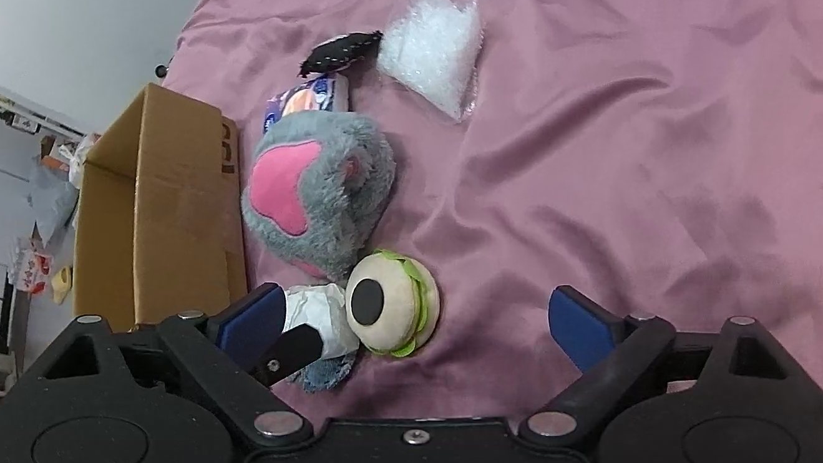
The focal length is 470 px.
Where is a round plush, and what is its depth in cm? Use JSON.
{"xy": [391, 304], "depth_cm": 21.5}
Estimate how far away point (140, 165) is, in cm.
28.4
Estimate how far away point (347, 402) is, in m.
0.24
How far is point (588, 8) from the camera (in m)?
0.23
